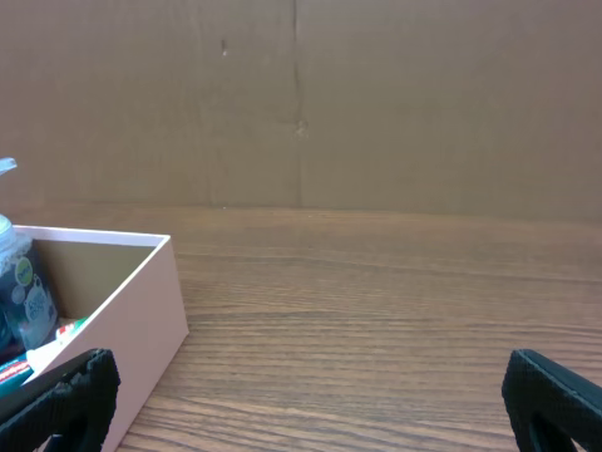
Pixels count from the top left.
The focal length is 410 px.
**quick check: the spot at pixel (52,239) or the spot at pixel (393,170) closer to cam?**
spot at pixel (52,239)

**If you stretched a string from the spot at pixel (112,344) straight to the spot at pixel (72,343), how long would it be, in meters? No need to be exact. Number only.**
0.04

**Depth reading at the spot at pixel (375,296), in meters? No need to be exact. Number only.**
0.43

**How far off is the spot at pixel (337,320) from whoever took this picture, in meters? No need to be exact. Number only.**
0.40

**Distance between the spot at pixel (393,170) and the spot at pixel (337,320) please
Measure in meters. No need to be exact. Number only.**
0.28

